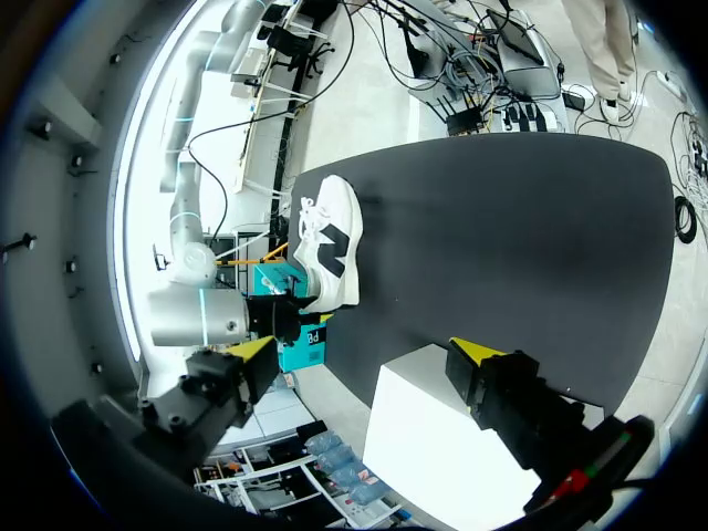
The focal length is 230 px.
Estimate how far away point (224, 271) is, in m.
2.646
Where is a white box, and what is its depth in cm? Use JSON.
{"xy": [443, 443], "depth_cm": 23.5}
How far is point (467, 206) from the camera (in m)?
0.368
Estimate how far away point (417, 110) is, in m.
1.330
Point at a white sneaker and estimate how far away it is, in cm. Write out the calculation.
Location: (330, 238)
Opposite edges: (324, 311), (331, 174)
Size in the image = √((331 − 324)² + (311 − 174)²) = 137 px
Physical size ≈ 28.4 cm
Depth = focal length × physical size / size in the image = 230 × 28.4 / 137 = 47.7 cm
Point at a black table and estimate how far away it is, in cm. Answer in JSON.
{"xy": [531, 242], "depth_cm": 28.2}
